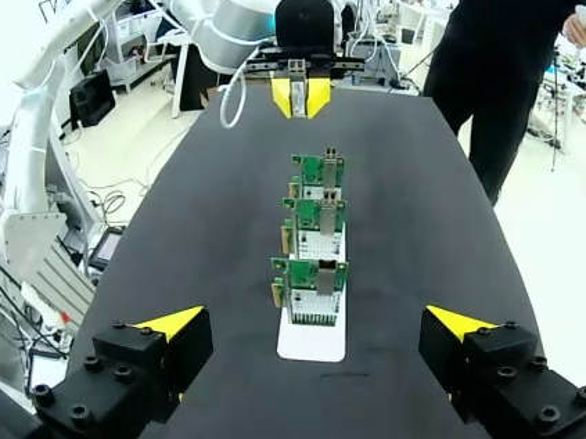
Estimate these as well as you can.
### What's the distance to the boards @ column 316, row 220 from the camera position in mm? No need to be exact.
303 millimetres

### Given the spot at column 234, row 273 and the spot at column 123, row 56, return the one farther from the camera.
The spot at column 123, row 56

### Depth reading at the white rack @ column 312, row 345 in mm? No need to be exact.
329 millimetres

### Depth-wise, which is further back, the spot at column 507, row 351 or the spot at column 509, row 309?
The spot at column 509, row 309

### Between the spot at column 280, row 157 and the spot at column 110, row 298, what's closest to the camera?
The spot at column 110, row 298

### How far apart are the spot at column 214, row 362 and the spot at column 123, row 56 in real space, point to point in mm? No need to be exact.
4004 millimetres

